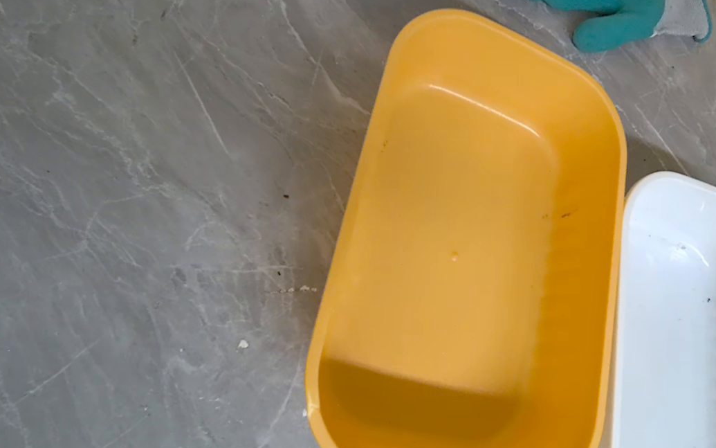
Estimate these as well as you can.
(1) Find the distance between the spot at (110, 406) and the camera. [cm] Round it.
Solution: 25 centimetres
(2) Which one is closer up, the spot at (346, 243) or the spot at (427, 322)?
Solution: the spot at (346, 243)
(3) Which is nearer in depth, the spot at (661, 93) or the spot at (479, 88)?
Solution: the spot at (479, 88)
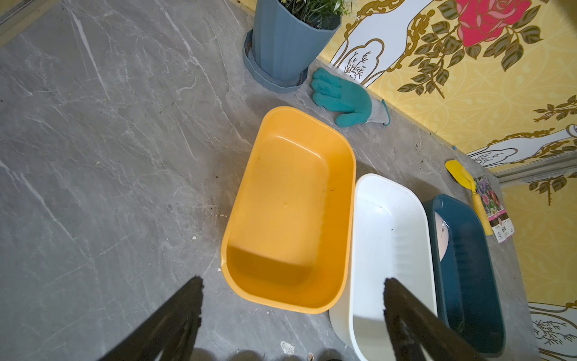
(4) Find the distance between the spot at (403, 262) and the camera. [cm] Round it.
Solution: 37 centimetres
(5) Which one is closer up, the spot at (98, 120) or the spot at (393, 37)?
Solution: the spot at (98, 120)
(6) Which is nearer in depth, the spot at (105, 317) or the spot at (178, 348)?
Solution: the spot at (178, 348)
